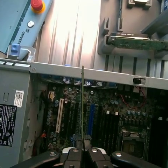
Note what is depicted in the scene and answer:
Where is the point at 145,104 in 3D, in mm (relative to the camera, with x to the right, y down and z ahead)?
(162, 54, 373)

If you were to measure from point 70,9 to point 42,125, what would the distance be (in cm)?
33.4

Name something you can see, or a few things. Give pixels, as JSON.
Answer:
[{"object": "ram", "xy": [83, 105]}]

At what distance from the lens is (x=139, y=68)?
400 millimetres

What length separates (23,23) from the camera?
349mm

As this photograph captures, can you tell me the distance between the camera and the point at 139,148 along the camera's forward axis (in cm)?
36.3

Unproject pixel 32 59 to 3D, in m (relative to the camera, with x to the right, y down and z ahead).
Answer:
(-0.093, -0.044, 0.244)

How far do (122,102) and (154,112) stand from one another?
8.8 cm

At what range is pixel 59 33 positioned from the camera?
0.39 metres

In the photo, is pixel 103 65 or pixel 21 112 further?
pixel 103 65

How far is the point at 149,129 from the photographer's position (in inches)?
14.55

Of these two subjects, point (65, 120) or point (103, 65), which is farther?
point (103, 65)

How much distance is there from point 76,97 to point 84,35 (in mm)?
177

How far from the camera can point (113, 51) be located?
1.284 feet

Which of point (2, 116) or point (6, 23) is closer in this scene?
point (2, 116)

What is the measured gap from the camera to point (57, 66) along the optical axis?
215 millimetres

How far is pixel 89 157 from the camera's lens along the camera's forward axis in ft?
0.30

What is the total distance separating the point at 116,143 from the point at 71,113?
14.0 centimetres
